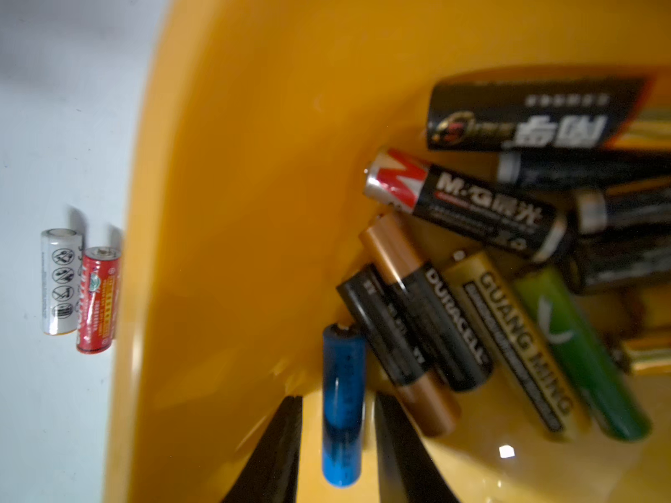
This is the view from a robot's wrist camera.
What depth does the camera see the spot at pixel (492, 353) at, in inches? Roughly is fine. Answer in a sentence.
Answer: The z-distance from the camera to the spot at pixel (492, 353) is 3 inches.
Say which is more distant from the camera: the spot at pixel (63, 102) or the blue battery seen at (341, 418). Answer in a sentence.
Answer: As for the spot at pixel (63, 102) and the blue battery seen at (341, 418), the farther away is the spot at pixel (63, 102).
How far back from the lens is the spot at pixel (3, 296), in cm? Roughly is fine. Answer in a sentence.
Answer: The distance between the lens and the spot at pixel (3, 296) is 16 centimeters.
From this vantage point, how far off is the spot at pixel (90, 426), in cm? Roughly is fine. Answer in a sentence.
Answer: From the lens, the spot at pixel (90, 426) is about 16 centimeters away.
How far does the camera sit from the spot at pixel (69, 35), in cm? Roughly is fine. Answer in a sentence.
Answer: The spot at pixel (69, 35) lies at roughly 11 centimeters from the camera.
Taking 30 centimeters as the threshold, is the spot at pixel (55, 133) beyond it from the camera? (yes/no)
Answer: no
